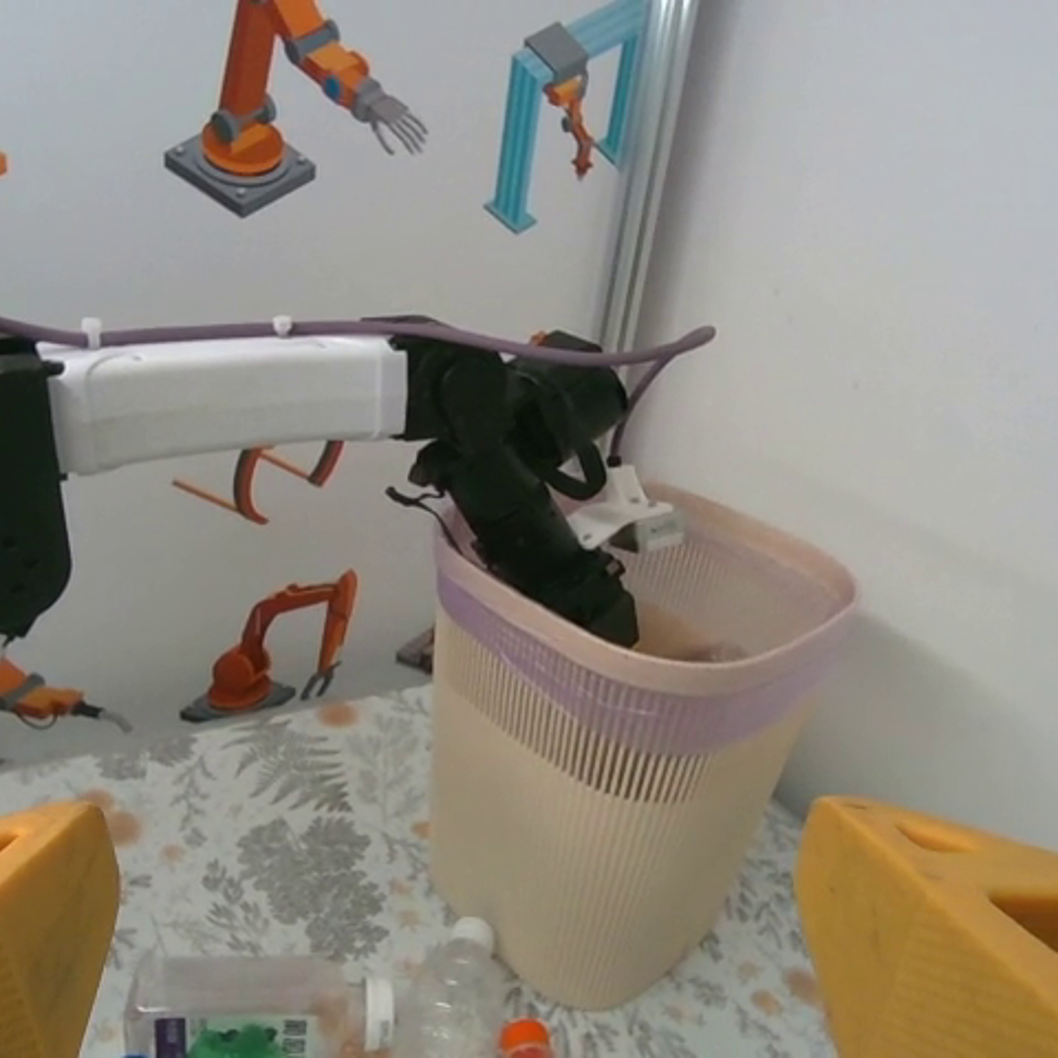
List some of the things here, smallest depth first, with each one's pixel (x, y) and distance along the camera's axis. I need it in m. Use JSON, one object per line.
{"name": "clear plastic bottle", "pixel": [177, 1006], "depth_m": 0.505}
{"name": "beige plastic basket", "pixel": [598, 803], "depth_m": 0.516}
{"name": "clear plastic bottle", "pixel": [455, 1003], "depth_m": 0.543}

